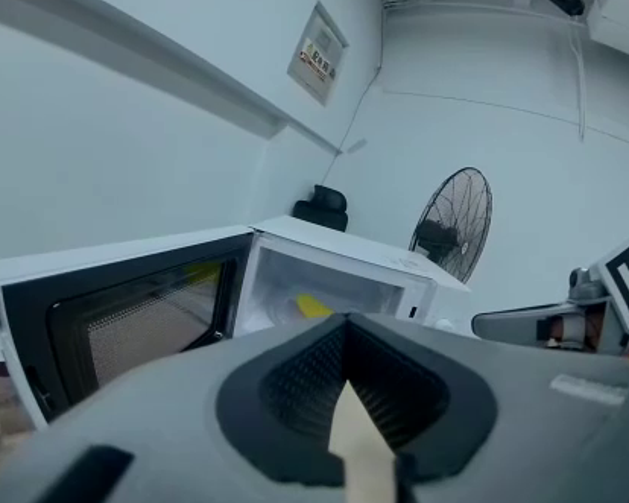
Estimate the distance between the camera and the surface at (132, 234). 0.92 m
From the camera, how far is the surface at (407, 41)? 1.38 m
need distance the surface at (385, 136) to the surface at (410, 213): 0.66 m
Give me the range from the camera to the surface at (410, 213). 1.55 m
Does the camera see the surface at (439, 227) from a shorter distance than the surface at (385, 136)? Yes
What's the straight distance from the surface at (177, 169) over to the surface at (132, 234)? 0.36 m
